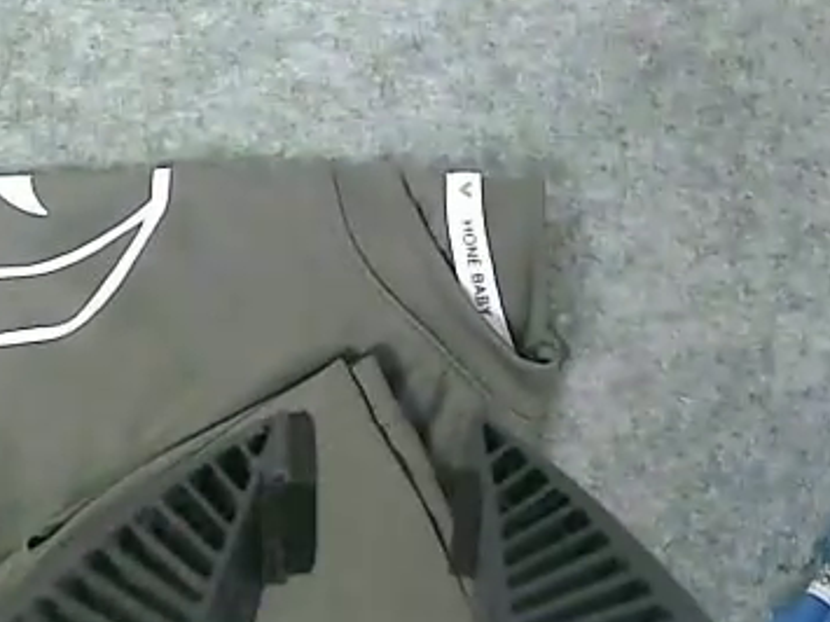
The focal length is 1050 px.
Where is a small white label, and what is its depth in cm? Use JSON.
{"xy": [464, 185], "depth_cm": 31.6}
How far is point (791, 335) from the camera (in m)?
0.314
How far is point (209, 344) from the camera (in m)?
0.309
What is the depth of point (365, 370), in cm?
30.8
